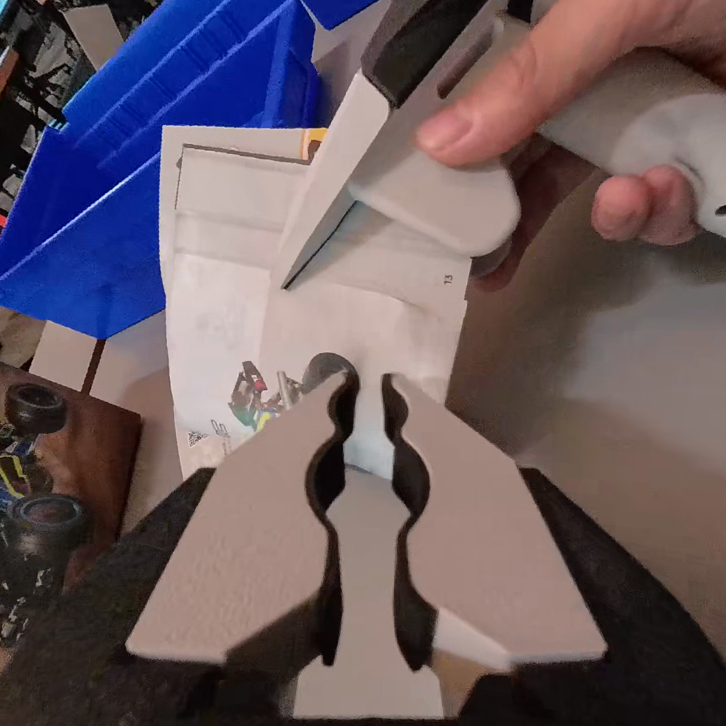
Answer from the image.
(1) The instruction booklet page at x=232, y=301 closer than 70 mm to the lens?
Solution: no
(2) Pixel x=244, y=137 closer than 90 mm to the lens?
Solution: no
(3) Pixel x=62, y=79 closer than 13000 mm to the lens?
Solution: yes
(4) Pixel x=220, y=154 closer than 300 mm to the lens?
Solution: yes
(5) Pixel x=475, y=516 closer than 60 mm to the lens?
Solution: no
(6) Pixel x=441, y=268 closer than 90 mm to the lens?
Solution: no
